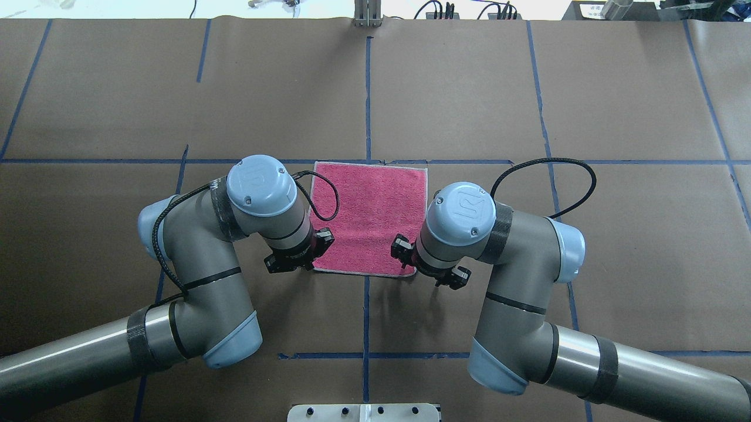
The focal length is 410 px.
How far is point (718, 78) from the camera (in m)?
0.98
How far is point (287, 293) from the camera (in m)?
0.79
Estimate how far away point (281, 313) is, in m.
0.78
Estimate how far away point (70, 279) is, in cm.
79.9
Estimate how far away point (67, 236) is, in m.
0.83
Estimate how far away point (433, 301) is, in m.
0.79
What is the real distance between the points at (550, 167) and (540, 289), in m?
0.48
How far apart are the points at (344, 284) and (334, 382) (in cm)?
17.7
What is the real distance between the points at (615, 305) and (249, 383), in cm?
70.3
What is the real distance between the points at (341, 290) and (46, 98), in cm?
81.9
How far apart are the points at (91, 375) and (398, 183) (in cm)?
60.4
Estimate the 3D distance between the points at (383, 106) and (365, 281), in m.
0.41
